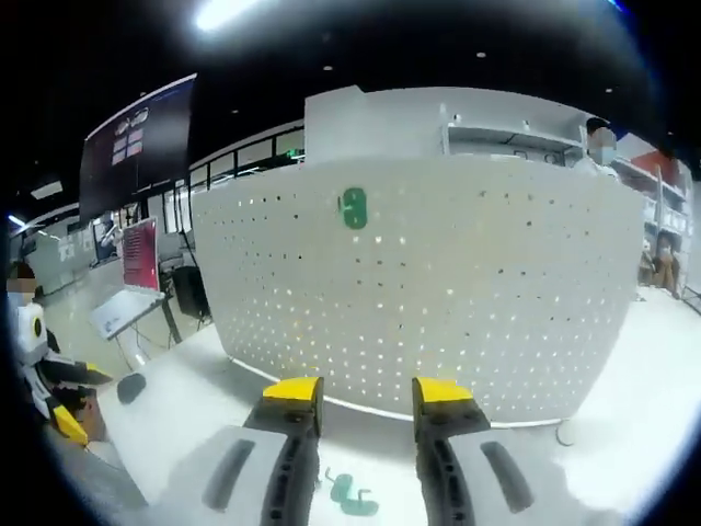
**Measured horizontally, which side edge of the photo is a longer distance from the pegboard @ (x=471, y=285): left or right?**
left

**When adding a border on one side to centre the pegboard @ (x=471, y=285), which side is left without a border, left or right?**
left

